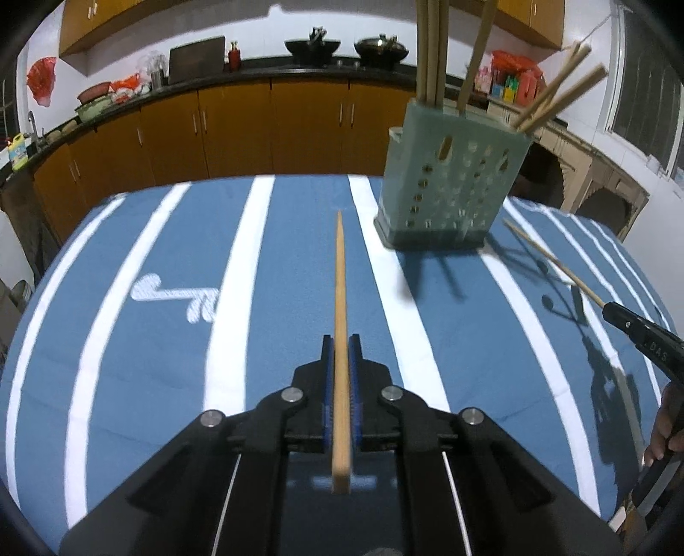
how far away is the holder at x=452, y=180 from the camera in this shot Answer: Roughly 20.2 centimeters from the viewpoint.
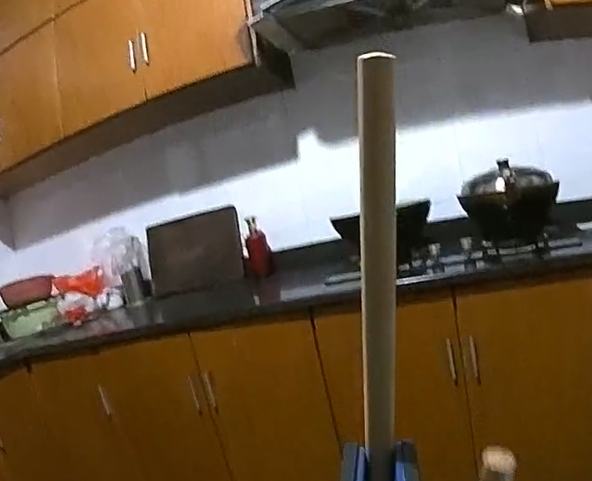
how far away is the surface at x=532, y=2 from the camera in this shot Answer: Roughly 143.6 centimeters from the viewpoint.
